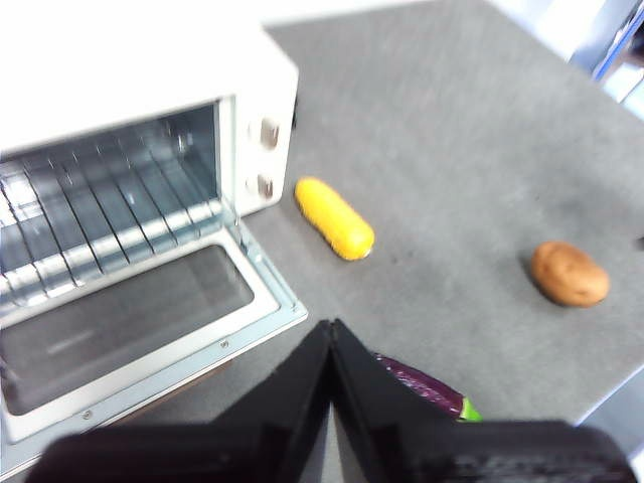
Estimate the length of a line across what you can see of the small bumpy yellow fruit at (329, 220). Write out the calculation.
Actual span ≈ 4.8 cm
Endpoints: (320, 230), (347, 203)
Span in pixels = √((347 − 320)² + (230 − 203)²) = 38 px
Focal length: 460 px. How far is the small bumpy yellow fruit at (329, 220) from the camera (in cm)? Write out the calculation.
Distance = focal length × actual span ÷ span in pixels = 460 × 4.8 ÷ 38 = 58.1 cm
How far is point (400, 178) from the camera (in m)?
0.66
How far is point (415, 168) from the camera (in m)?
0.68
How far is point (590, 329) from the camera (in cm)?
55.8
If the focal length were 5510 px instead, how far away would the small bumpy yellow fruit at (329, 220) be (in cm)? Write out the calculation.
Distance = focal length × actual span ÷ span in pixels = 5510 × 4.8 ÷ 38 = 696.0 cm
